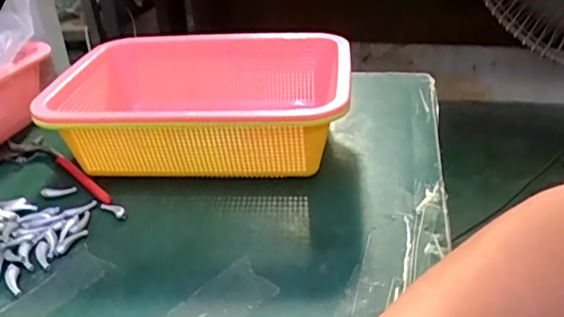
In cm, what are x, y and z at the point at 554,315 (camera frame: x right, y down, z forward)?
(13.3, 7.7, 26.3)

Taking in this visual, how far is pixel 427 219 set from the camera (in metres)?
0.412

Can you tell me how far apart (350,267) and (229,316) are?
9.1 centimetres

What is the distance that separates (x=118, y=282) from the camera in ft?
1.228

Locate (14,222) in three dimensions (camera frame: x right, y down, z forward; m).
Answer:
(-0.213, 0.051, 0.430)

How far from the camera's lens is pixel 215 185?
1.540ft

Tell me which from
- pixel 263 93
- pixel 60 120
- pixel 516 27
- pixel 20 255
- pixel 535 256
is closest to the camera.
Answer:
pixel 535 256

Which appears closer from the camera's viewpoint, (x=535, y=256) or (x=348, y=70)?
(x=535, y=256)

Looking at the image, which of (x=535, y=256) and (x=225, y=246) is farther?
(x=225, y=246)

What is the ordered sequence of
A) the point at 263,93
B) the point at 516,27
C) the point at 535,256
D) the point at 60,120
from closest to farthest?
the point at 535,256
the point at 60,120
the point at 263,93
the point at 516,27

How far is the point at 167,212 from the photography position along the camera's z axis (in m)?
0.439

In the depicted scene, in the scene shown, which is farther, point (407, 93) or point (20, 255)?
point (407, 93)

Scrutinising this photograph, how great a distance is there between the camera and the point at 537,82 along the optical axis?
262.7 centimetres

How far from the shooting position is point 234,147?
44.3 centimetres

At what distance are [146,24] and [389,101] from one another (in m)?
1.528

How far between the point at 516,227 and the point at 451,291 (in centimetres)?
6.3

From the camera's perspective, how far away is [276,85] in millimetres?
597

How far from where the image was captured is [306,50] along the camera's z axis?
22.42 inches

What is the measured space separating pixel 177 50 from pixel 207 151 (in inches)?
6.24

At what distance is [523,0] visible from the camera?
2.051 ft

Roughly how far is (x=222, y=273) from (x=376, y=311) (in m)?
0.108

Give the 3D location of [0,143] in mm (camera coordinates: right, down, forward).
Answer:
(-279, -15, 534)

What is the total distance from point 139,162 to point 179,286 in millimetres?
139
